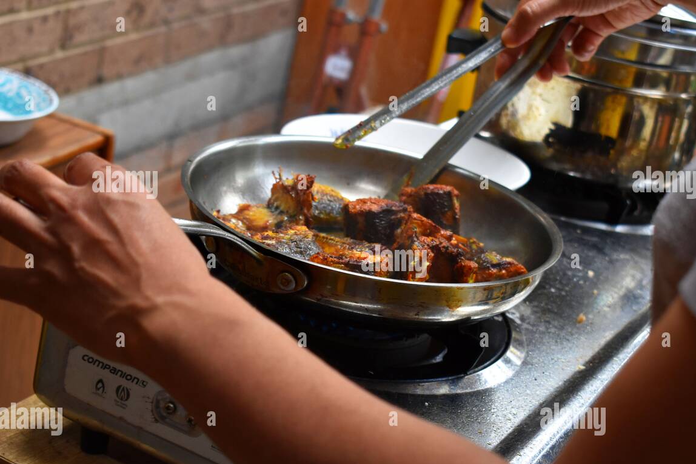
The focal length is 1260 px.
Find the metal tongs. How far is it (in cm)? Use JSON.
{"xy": [473, 113], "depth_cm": 97.6}
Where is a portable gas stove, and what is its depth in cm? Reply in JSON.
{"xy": [409, 361], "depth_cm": 85.6}
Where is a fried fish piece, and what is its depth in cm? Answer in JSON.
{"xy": [352, 256], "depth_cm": 83.9}
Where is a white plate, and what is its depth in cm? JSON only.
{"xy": [420, 145], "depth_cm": 118.7}
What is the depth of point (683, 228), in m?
0.65
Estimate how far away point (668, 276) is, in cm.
65.4
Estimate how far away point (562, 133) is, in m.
1.16
